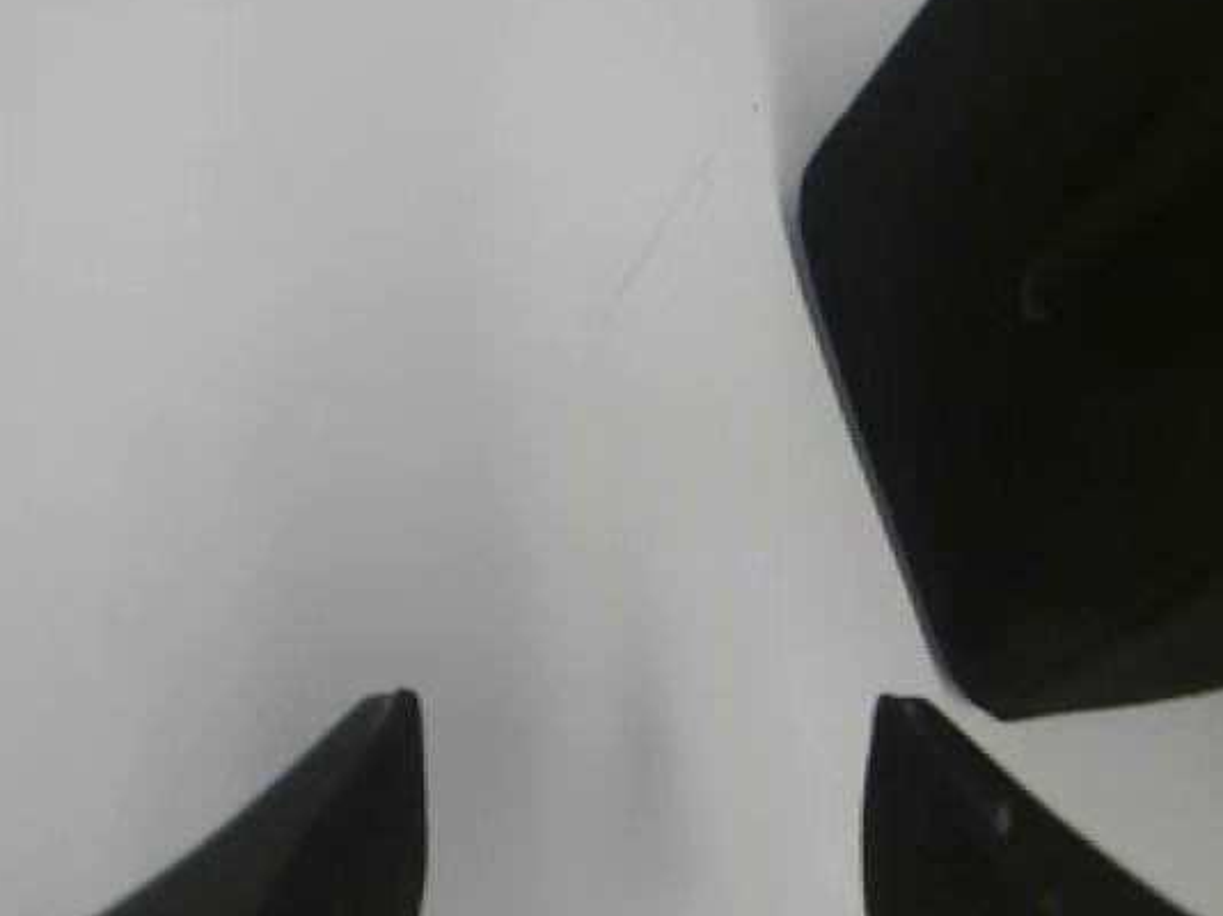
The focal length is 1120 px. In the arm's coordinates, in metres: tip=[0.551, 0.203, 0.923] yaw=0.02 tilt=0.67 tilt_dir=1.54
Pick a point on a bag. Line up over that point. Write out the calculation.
Bag: at (1107, 356)
Going straight down, the gripper lands at: (607, 820)
Gap right in the image ≈ 0.082 m
Gap up in the image ≈ 0.077 m
Image right, in the arm's axes = (cos(yaw), sin(yaw)) = (cos(0.02), sin(0.02)) = (1.000, 0.020)
Image up, in the arm's axes = (-sin(yaw), cos(yaw)) = (-0.020, 1.000)
Move = gap right × image right + gap up × image up = 0.082 × (1.000, 0.020) + 0.077 × (-0.020, 1.000) = (0.080, 0.079) m
Target = tip + move = (0.551, 0.203) + (0.080, 0.079) = (0.631, 0.282) m
Length of the move = √(0.080² + 0.079²) = 0.112 m
Lined up before moving (within 0.02 m)? 0.112 ≥ 0.02, so no
